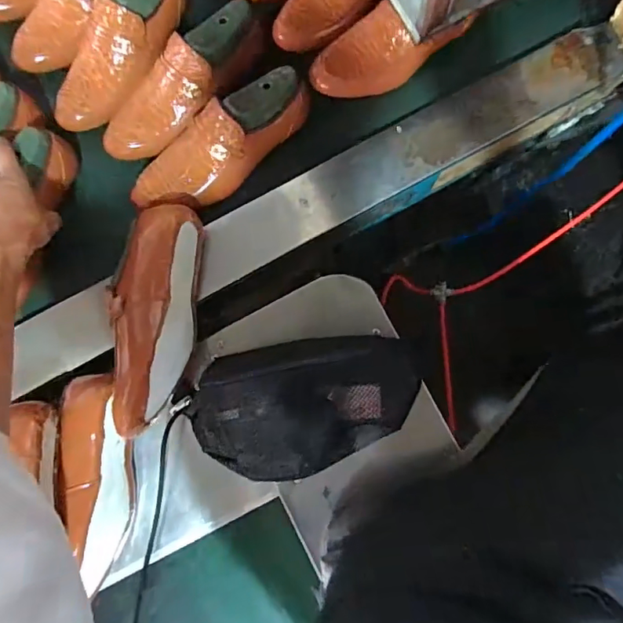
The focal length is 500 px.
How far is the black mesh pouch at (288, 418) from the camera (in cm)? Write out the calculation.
Endpoints: (193, 432), (421, 383)
Physical size ≈ 26.7 cm
Size in pixels = √((421 - 193)² + (432 - 383)²) = 233 px
Depth = focal length × physical size / size in pixels = 500 × 26.7 / 233 = 57.3 cm
